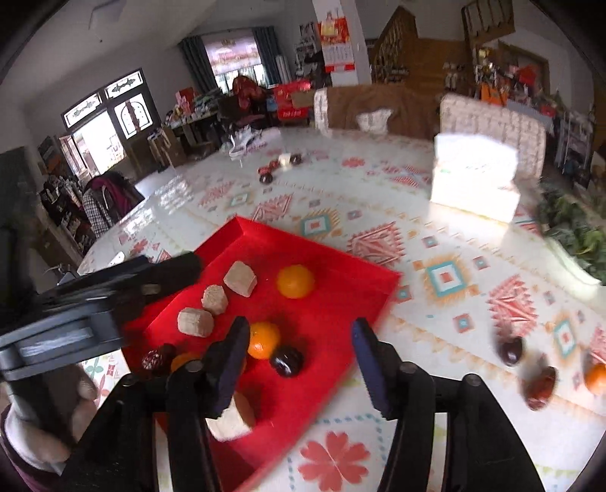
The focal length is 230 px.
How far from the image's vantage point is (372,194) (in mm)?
342

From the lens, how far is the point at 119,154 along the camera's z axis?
324.3 cm

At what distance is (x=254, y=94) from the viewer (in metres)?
2.702

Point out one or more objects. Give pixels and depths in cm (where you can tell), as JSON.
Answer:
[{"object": "red tray", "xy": [352, 303], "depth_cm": 21.7}, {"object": "dates", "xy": [509, 350]}]

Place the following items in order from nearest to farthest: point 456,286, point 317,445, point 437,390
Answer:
point 437,390 < point 317,445 < point 456,286

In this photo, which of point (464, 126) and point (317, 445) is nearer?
point (317, 445)

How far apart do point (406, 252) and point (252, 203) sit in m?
0.271

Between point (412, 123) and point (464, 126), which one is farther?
point (412, 123)

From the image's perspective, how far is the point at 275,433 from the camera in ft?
0.480

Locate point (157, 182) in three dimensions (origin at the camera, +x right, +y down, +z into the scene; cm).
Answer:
(-238.7, -132.8, 322.6)

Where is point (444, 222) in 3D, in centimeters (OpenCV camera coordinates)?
(19.7, -5.3, 26.8)

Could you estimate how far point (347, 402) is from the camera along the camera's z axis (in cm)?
15.7

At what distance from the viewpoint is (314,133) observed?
0.642 metres

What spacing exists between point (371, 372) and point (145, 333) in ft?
0.912

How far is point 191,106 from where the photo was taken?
9.791ft

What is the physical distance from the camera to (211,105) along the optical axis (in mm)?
2724

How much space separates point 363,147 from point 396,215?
0.288 m

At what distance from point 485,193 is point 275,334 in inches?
12.55
